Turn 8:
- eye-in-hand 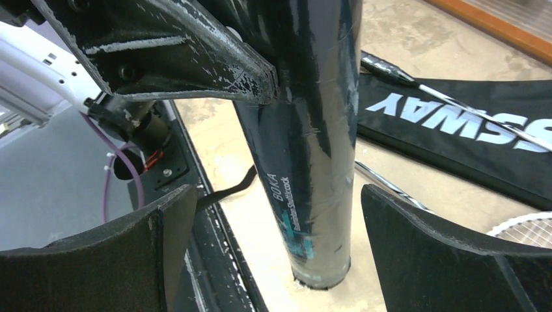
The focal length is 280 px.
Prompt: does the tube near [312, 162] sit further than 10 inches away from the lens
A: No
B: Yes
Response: A: No

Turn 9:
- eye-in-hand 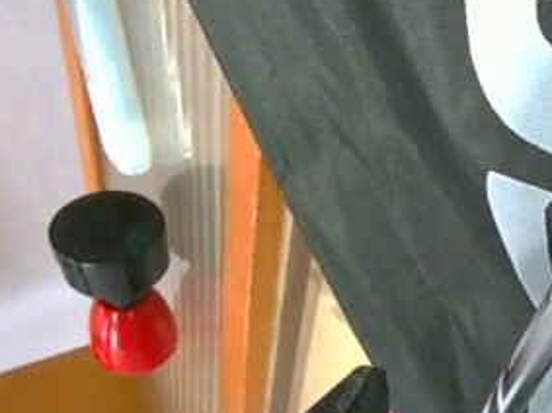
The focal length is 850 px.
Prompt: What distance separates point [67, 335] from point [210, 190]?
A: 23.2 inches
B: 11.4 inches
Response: B: 11.4 inches

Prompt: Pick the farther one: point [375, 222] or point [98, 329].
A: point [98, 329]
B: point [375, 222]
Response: A: point [98, 329]

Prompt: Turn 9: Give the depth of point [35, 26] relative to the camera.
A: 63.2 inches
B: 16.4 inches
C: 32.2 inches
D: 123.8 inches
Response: B: 16.4 inches

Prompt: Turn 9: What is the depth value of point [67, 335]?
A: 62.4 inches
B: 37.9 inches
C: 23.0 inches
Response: C: 23.0 inches

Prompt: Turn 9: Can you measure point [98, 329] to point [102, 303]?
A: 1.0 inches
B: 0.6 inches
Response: B: 0.6 inches

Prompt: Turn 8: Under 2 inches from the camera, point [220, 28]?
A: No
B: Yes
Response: A: No

